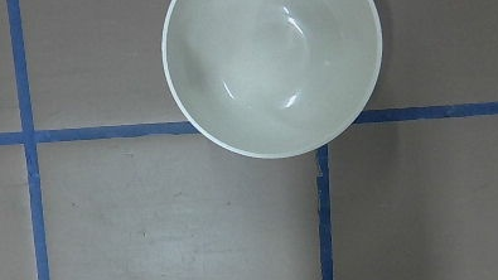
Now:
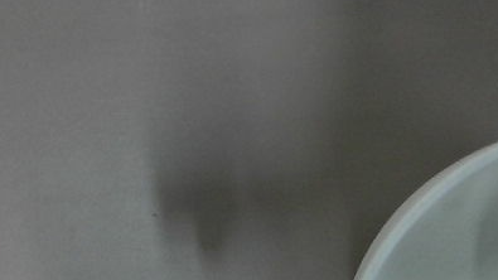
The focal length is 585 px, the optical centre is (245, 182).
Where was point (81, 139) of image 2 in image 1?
out of view
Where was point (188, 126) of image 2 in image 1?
out of view
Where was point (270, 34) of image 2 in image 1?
out of view
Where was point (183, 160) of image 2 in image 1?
out of view
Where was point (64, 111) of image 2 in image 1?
out of view
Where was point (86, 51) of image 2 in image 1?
out of view
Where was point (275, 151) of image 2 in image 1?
out of view
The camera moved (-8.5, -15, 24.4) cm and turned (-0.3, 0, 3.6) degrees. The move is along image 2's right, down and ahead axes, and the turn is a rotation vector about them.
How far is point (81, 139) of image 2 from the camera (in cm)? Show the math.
In image 1: out of view, so can't triangulate
Depth by eye ≈ 22.0 cm
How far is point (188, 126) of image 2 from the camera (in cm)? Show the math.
In image 1: out of view, so can't triangulate
Depth by eye ≈ 21.8 cm
